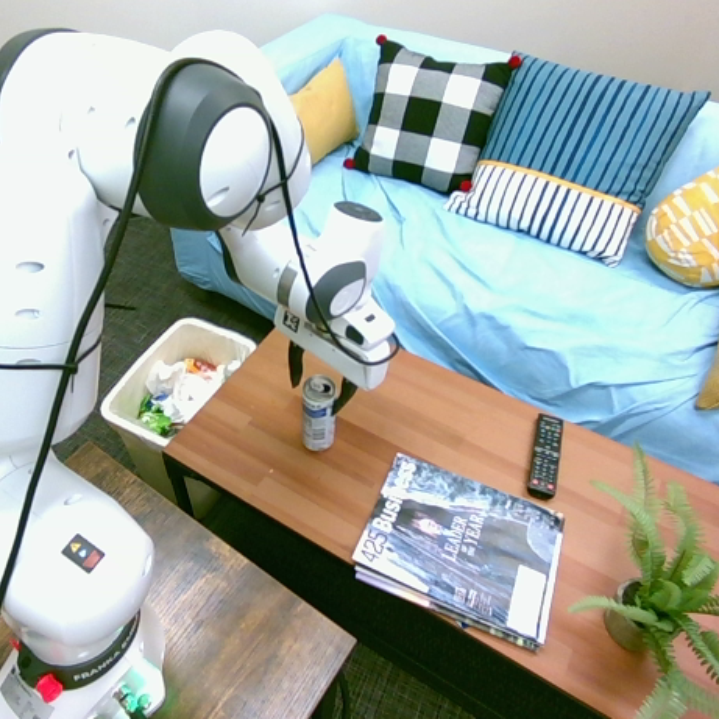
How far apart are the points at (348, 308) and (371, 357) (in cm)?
10.3
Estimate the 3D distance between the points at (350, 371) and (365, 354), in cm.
5.6
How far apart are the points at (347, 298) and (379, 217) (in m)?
0.117
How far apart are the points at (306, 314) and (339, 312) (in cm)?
4.5
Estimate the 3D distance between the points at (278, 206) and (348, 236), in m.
0.229
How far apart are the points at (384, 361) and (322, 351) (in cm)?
10.3
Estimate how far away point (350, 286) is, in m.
0.769
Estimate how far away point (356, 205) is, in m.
0.813
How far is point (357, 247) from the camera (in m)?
0.783
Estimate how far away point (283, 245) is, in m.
0.774
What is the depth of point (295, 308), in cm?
77.2
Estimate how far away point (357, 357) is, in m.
0.896
